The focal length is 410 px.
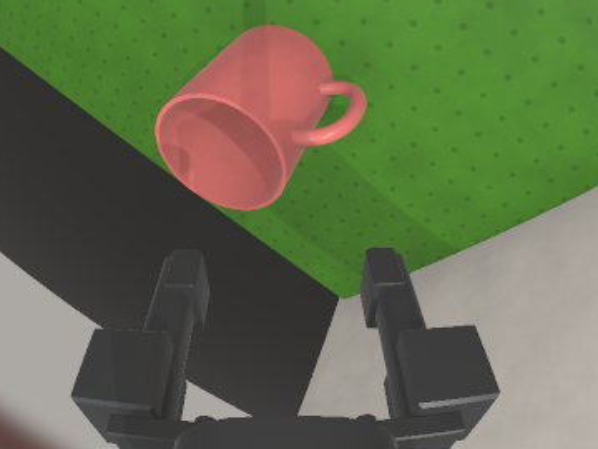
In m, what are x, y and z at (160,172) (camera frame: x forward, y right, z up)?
(1.587, -0.566, 0.216)

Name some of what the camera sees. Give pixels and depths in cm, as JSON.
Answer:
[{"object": "mug", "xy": [271, 95], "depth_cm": 22.7}]

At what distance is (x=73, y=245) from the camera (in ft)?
8.284

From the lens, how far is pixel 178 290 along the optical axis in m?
0.123

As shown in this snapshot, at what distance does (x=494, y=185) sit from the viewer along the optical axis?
31.5 centimetres

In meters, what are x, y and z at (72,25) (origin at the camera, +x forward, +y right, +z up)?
(0.325, -0.222, 0.198)

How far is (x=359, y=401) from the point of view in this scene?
1.199 feet

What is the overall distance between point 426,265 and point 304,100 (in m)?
0.245

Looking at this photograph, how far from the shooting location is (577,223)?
273 mm

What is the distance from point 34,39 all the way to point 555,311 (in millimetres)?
555

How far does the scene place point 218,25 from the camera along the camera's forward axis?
0.950 feet

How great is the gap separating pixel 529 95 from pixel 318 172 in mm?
198

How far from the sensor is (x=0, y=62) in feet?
4.519

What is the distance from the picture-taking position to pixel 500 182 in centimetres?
31.0
